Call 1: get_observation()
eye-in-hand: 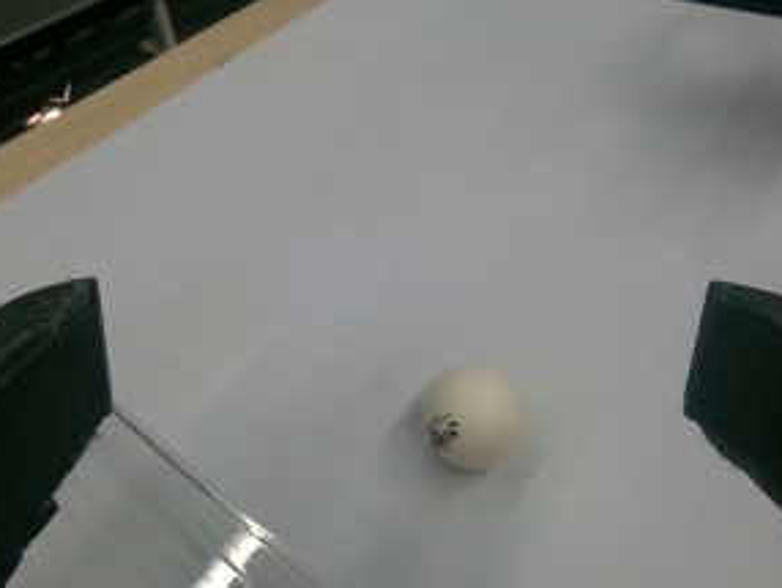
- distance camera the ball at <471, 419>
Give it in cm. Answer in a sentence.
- That's 22.1 cm.
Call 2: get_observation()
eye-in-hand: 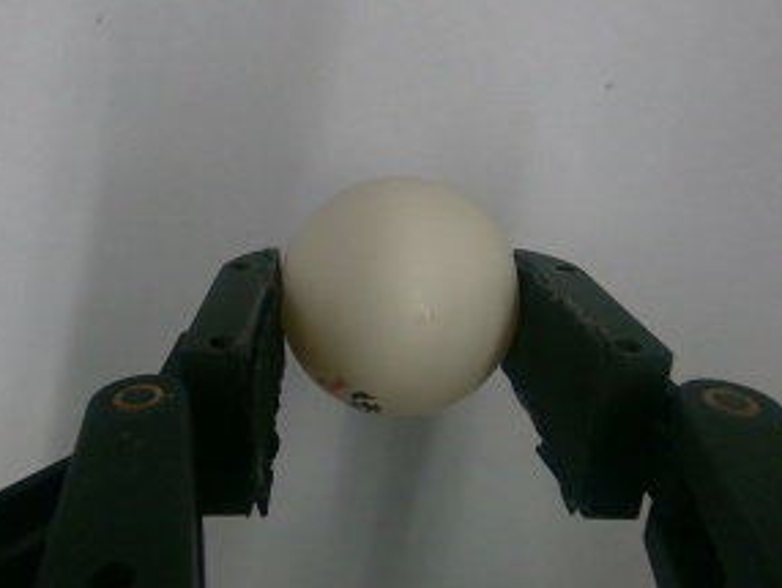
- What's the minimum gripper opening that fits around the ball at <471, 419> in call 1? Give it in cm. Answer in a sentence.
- That'd be about 4.0 cm.
